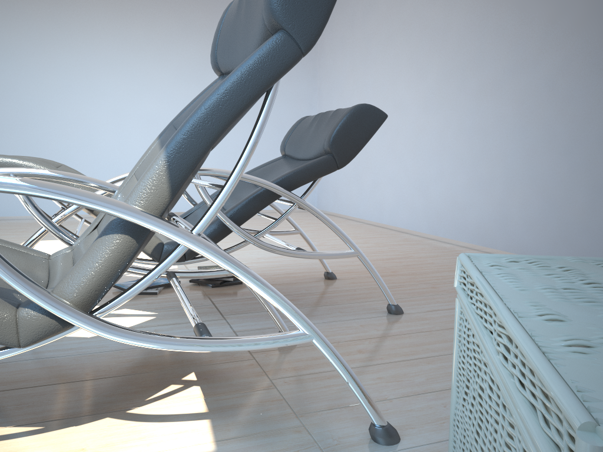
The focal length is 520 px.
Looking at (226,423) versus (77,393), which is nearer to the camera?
(226,423)

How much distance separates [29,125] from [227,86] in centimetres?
589

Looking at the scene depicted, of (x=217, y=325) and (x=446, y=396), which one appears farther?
(x=217, y=325)

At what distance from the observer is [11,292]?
3.84ft

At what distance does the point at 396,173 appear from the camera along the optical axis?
5.35 m

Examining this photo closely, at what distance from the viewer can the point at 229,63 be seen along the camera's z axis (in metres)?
1.60

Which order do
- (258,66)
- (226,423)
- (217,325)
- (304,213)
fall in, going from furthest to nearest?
(304,213) > (217,325) > (226,423) > (258,66)

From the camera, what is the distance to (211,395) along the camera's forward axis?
1558 millimetres

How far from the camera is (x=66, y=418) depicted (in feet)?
4.63

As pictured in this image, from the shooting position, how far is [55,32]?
240 inches

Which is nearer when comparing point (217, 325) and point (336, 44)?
point (217, 325)

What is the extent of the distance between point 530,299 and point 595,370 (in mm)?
256

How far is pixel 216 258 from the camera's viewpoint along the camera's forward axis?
3.62 ft

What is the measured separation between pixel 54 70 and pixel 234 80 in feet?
19.4

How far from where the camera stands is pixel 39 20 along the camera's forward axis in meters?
6.02

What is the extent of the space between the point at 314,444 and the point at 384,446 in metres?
0.17

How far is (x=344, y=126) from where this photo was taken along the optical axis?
2255 mm

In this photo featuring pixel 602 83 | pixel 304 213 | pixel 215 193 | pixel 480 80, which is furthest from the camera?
pixel 304 213

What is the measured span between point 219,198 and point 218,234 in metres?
0.99

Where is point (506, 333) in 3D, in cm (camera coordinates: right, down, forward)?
(26, 13, 65)

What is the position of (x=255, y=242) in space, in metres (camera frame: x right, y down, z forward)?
(-0.19, 0.07, 2.14)

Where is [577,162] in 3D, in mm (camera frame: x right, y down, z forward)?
(1736, -398, 3280)

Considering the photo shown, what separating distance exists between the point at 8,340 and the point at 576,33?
3499mm
